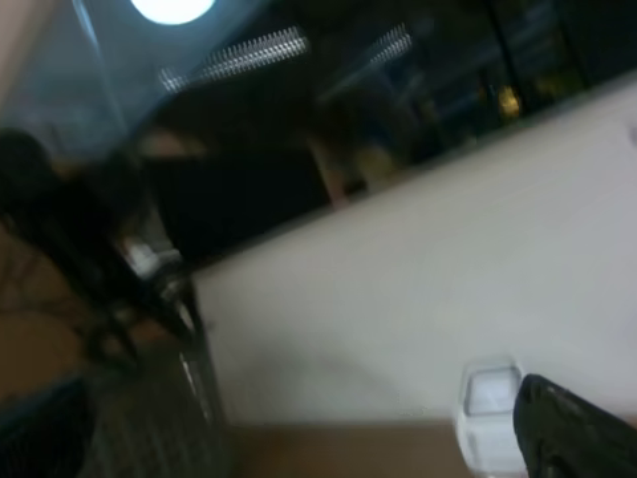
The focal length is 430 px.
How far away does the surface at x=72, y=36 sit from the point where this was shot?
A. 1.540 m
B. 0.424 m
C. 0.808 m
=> C.
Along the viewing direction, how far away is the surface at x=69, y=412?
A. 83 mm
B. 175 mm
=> A.
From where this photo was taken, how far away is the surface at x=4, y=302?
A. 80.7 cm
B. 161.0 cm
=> A.
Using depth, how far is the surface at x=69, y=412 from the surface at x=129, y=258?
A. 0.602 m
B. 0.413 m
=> B.
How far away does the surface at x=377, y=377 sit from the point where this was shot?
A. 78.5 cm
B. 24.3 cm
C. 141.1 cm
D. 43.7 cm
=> A.
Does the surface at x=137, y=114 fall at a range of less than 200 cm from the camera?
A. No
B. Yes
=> B.
